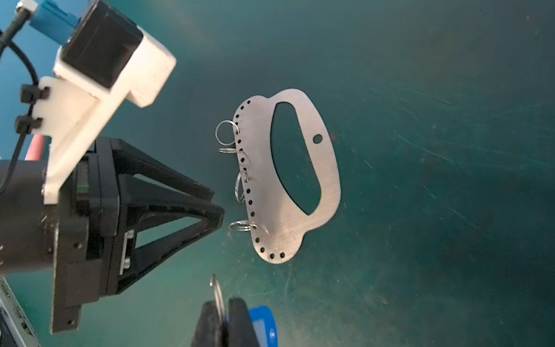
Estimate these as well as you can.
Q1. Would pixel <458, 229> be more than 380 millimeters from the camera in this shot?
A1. no

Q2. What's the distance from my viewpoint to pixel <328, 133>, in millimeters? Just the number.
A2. 261

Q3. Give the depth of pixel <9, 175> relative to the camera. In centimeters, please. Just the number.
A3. 13.6

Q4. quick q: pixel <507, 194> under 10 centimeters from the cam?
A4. no

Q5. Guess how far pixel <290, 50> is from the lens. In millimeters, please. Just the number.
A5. 311

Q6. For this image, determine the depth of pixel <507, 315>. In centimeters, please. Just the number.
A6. 18.5

